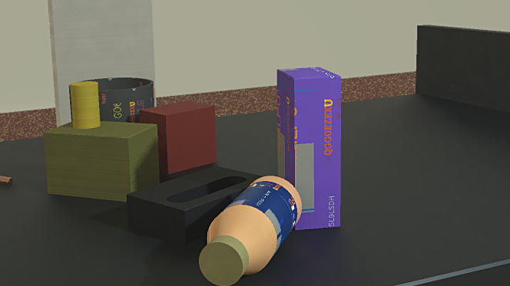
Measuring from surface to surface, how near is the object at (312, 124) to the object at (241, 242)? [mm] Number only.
8
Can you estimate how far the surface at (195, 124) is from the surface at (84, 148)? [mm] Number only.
143
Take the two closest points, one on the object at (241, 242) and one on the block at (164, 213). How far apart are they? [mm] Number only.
16
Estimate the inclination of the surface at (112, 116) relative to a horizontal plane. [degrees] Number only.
89
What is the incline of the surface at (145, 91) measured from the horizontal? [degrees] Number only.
90
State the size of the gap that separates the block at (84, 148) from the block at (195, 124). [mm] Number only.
35
